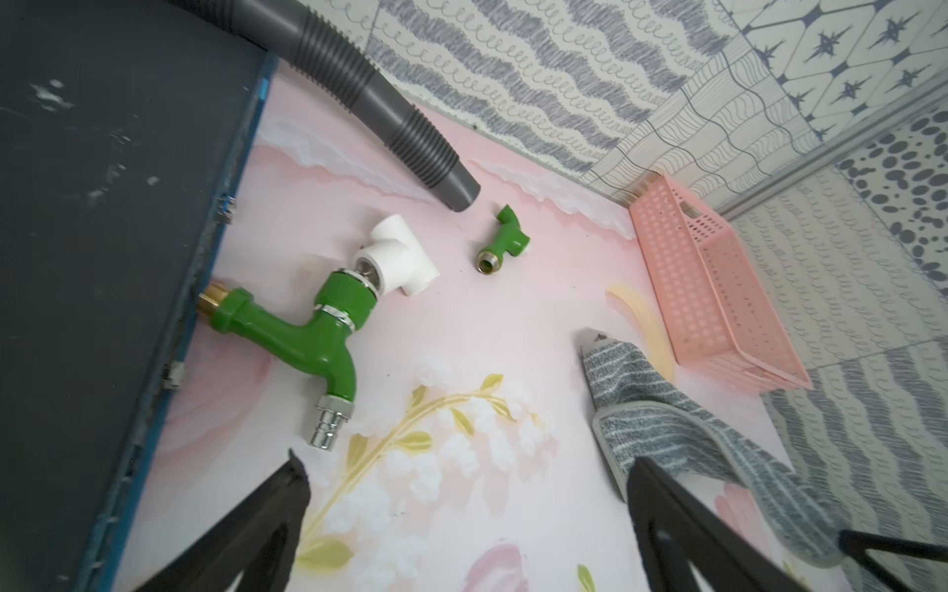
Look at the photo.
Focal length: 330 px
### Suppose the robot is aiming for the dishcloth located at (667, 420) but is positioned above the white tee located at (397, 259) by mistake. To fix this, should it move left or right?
Right.

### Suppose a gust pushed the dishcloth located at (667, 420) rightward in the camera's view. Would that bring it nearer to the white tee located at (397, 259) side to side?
No.

